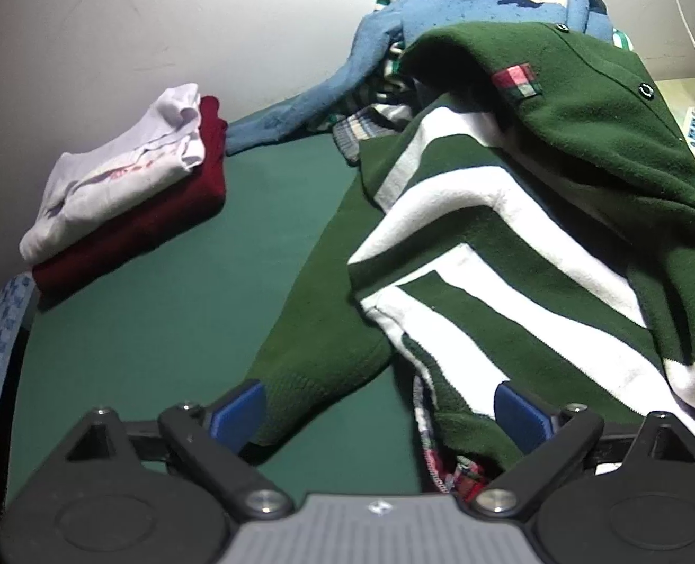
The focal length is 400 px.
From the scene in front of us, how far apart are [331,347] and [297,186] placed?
0.633ft

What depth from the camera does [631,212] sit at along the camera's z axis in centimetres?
19.4

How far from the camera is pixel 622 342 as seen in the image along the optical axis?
0.632 ft

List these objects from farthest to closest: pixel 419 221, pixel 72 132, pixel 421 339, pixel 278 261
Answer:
pixel 72 132
pixel 278 261
pixel 419 221
pixel 421 339

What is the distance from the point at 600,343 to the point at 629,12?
2.182ft

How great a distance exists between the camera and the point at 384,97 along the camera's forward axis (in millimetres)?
388

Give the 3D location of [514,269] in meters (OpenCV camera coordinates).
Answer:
(0.108, -0.009, 0.240)

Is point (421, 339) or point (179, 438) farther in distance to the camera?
point (421, 339)

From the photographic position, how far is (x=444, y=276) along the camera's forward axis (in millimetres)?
250

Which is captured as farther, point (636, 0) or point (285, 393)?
point (636, 0)

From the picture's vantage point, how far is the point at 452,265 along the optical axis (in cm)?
25.3

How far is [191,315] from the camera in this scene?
32.1cm

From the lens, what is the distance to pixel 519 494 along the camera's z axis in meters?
0.060

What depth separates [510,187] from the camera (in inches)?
9.55

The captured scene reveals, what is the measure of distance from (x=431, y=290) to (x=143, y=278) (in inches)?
11.60

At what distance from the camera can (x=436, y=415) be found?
0.186m

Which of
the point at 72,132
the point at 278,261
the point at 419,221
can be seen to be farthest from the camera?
the point at 72,132

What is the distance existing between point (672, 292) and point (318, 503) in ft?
0.779

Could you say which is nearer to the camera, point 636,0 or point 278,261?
point 278,261

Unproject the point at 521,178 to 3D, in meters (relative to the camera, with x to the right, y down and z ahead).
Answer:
(0.120, -0.074, 0.251)

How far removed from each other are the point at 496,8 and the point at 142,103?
0.463 meters

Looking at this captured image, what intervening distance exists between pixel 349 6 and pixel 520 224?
0.393m

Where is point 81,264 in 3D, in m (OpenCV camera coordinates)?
(-0.307, -0.021, 0.378)
